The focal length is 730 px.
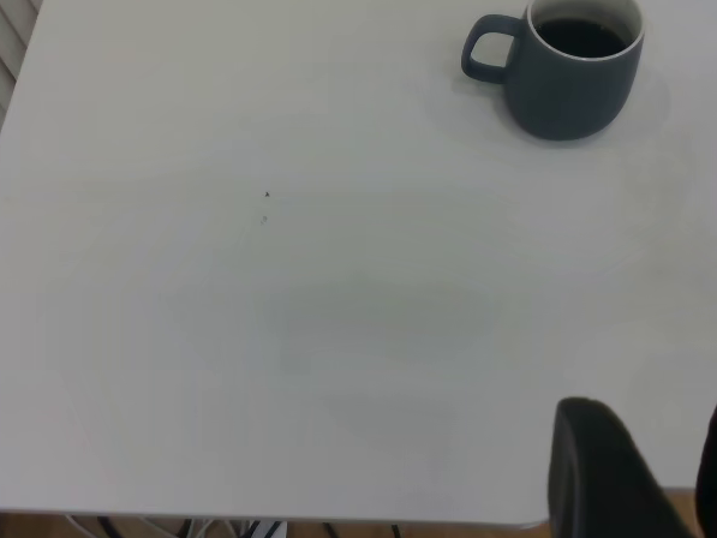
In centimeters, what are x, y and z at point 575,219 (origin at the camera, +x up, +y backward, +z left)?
(3.7, -53.8, -15.9)

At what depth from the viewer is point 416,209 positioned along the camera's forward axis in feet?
1.80

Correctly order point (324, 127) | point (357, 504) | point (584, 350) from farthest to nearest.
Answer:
point (324, 127) → point (584, 350) → point (357, 504)

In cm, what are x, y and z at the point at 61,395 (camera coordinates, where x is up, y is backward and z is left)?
(-8.5, -50.0, 19.9)

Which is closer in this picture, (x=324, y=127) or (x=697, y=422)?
(x=697, y=422)

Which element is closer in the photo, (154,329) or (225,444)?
(225,444)

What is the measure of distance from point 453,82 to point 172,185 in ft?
0.78

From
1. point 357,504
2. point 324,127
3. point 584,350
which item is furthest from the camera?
point 324,127

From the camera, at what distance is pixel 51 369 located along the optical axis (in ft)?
1.67

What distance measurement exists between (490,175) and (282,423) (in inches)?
9.48

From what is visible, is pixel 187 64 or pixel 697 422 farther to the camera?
pixel 187 64

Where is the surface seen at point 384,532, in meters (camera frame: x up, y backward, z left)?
(-0.465, -1.293, -0.047)

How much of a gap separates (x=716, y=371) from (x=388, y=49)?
35.4cm

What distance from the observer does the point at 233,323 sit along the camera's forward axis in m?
0.52

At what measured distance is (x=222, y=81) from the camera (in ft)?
2.01

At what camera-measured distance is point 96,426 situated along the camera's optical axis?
0.49 meters

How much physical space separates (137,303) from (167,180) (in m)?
0.10

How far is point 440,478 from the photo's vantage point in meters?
0.46

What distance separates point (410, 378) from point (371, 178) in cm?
16.2

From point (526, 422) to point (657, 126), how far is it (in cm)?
26.0

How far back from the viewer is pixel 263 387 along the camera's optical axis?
49.5 cm

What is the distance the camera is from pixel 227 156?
579 millimetres

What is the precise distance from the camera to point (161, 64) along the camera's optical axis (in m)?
0.62
